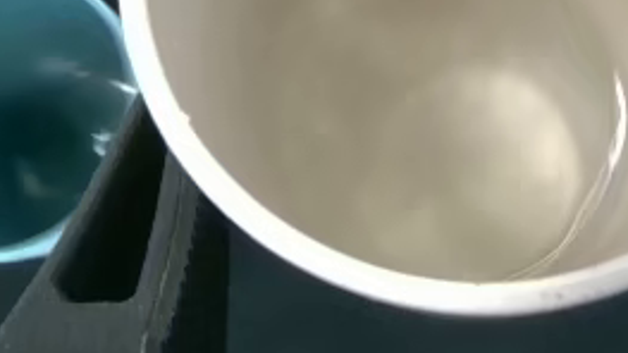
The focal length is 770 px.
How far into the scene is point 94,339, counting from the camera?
~80 millimetres
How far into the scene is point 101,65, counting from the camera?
~251 millimetres
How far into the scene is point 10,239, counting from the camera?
~235 millimetres
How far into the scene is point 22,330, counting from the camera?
~81 millimetres
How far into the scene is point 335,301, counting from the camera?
~274 millimetres
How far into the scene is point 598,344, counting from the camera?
~258 millimetres
